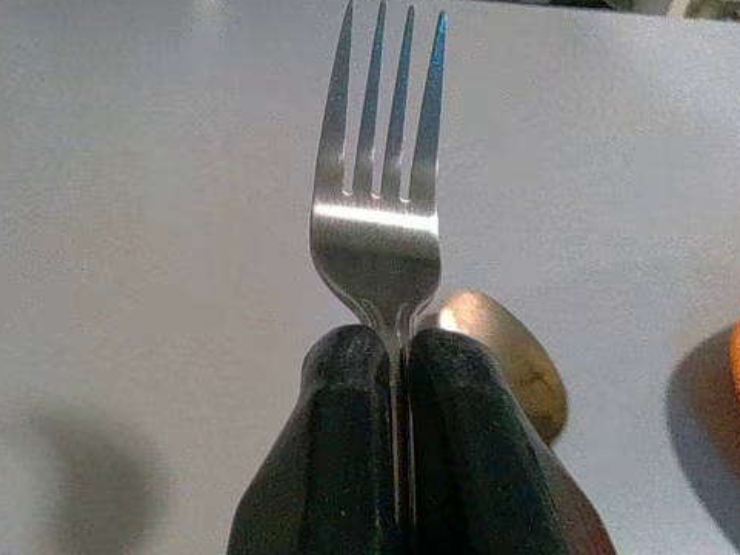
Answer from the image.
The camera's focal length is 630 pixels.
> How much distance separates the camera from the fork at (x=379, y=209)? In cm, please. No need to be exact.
13 centimeters
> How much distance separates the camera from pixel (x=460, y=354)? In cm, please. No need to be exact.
8 centimeters
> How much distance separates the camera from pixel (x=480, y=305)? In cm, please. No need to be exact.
22 centimeters
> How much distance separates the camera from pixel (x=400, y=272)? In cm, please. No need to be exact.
12 centimeters
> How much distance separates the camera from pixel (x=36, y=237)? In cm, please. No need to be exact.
24 centimeters
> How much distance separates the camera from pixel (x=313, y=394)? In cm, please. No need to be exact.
8 centimeters
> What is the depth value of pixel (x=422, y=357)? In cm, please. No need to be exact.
9 centimeters
